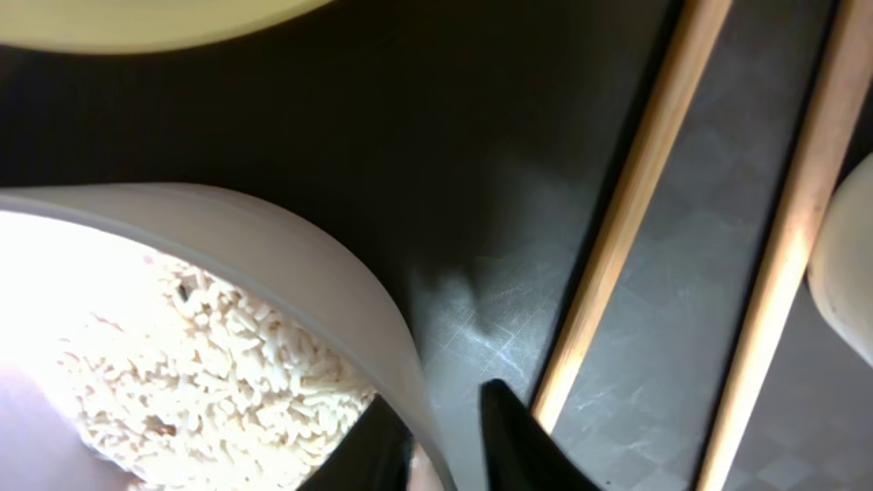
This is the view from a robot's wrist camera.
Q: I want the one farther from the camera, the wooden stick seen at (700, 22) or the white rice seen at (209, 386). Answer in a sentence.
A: Between the wooden stick seen at (700, 22) and the white rice seen at (209, 386), the more distant from the lens is the white rice.
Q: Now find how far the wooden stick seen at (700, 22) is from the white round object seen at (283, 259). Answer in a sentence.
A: The distance from the white round object seen at (283, 259) to the wooden stick seen at (700, 22) is 87 millimeters.
